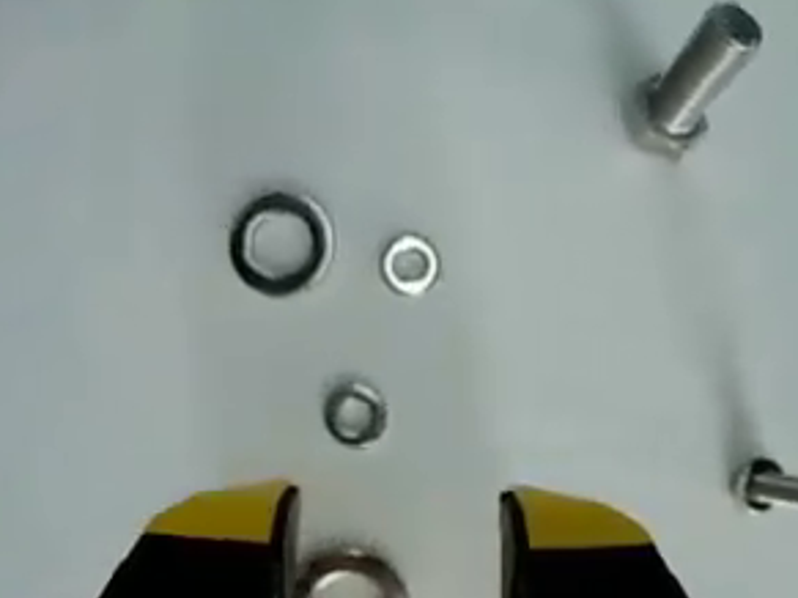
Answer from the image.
**I need to know which of the outer large washer at pixel [349, 593] and the inner large washer at pixel [278, 242] is farther from the camera.**
the inner large washer

**How wide is the inner large washer at pixel [278, 242] from the gripper's point of view, in m?**
about 0.034 meters

